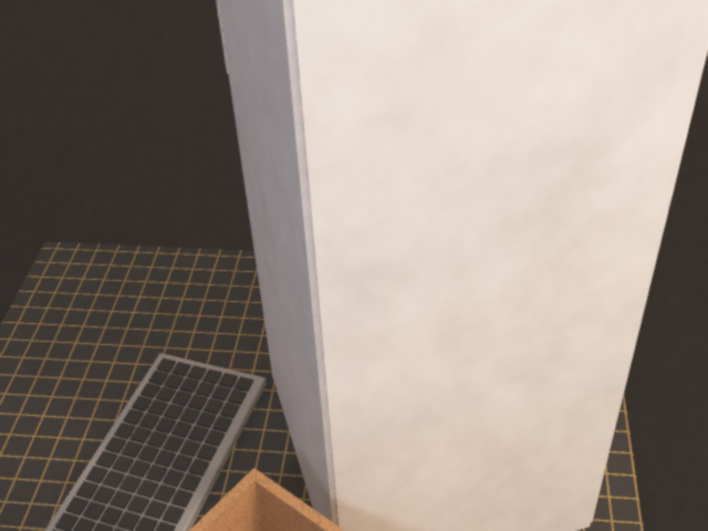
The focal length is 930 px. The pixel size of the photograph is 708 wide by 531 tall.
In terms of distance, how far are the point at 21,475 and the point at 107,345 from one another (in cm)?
18.7

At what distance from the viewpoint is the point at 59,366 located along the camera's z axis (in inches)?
41.73

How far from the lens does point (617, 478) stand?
0.92 meters

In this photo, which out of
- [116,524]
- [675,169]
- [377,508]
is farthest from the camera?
[116,524]

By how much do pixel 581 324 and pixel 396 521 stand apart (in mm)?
239

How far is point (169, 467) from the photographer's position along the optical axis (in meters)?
0.93

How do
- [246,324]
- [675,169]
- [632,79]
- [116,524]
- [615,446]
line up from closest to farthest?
1. [632,79]
2. [675,169]
3. [116,524]
4. [615,446]
5. [246,324]

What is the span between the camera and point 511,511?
2.699 ft

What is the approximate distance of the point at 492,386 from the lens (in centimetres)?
69.5

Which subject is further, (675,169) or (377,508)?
(377,508)

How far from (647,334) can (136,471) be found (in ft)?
4.17

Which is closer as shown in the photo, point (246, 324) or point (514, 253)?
point (514, 253)

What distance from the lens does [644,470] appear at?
5.430 feet

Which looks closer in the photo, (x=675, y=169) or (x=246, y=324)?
(x=675, y=169)

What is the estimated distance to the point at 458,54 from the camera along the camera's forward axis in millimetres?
495

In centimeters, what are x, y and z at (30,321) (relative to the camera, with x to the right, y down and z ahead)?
(-39.0, 6.7, 111.6)

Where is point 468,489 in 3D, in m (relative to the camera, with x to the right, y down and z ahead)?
(0.096, 0.188, 0.779)

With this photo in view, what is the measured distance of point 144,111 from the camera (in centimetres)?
259.7

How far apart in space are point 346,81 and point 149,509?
1.841 ft

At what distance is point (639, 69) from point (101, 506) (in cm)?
64.9

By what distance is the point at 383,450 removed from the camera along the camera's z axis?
2.324 ft

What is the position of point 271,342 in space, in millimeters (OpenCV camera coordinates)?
(-85, 79, 954)

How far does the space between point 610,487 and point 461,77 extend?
55.5cm
